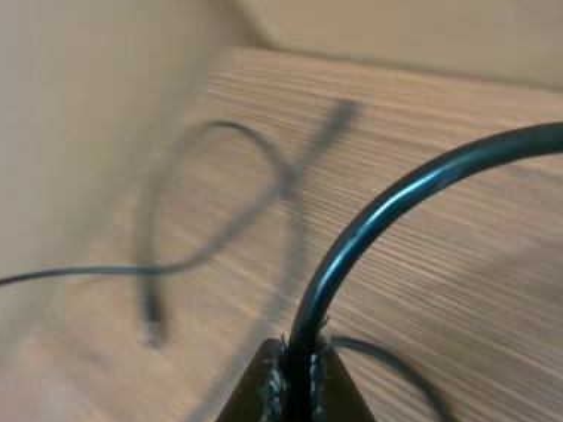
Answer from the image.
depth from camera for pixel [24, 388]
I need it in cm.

I'd say 36 centimetres.

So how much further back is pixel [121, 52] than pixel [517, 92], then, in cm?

My estimate is 13 centimetres.

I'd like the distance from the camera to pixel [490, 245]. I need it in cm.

I'd say 22 centimetres.

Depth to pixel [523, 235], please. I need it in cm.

Looks like 21 centimetres.

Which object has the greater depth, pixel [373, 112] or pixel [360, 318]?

Pixel [373, 112] is further away.

